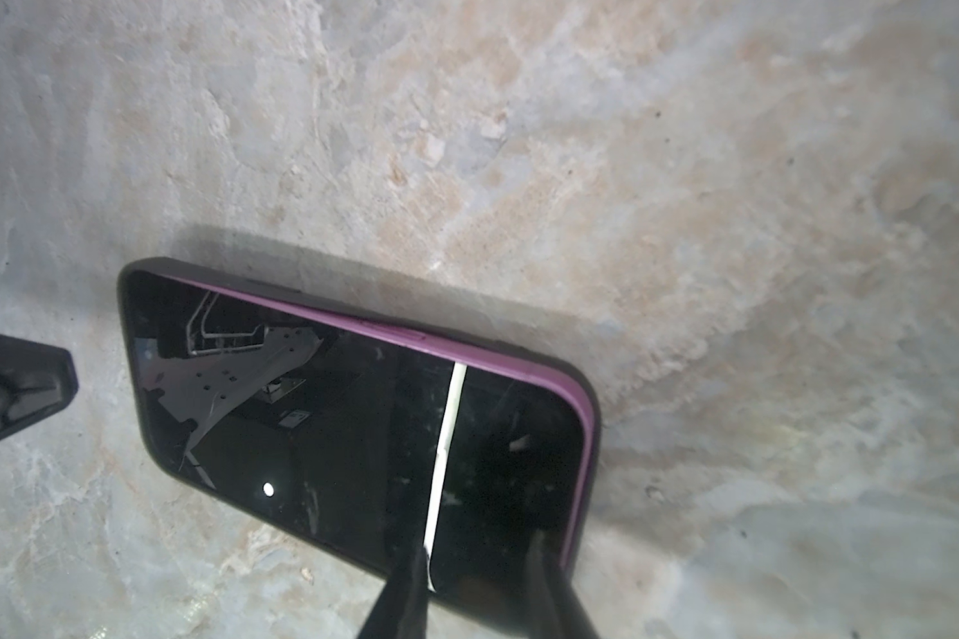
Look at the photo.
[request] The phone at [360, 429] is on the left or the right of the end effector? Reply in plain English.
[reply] To line up with the phone at [360, 429], the gripper must shift left.
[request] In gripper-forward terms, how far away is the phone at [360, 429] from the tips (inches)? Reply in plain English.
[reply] The forward offset of the phone at [360, 429] from the gripper's fingertips along the gripper's pointing direction is 1.1 inches.
